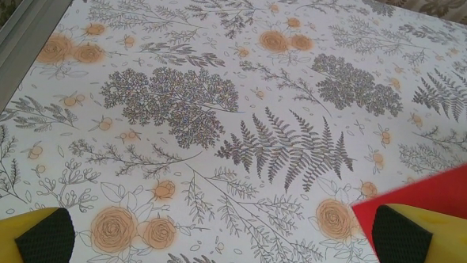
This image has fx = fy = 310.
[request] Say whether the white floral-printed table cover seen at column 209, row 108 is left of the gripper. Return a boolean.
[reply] True
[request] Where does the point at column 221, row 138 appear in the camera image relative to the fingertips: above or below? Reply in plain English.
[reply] The point at column 221, row 138 appears above the fingertips in the camera image.
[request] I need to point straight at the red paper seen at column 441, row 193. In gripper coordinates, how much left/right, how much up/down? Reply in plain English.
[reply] The in-plane displacement from the gripper axis to the red paper seen at column 441, row 193 amounts to 255 millimeters right and 170 millimeters down.
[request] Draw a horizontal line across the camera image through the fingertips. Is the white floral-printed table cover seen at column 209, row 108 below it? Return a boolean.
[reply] False.
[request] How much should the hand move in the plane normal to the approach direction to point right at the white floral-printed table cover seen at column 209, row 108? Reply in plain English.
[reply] Move the gripper 11 millimeters left and 85 millimeters down.
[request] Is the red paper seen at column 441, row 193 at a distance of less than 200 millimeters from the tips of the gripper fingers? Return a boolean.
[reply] False
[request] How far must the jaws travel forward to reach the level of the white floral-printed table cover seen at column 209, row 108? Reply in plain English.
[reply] About 251 millimeters.
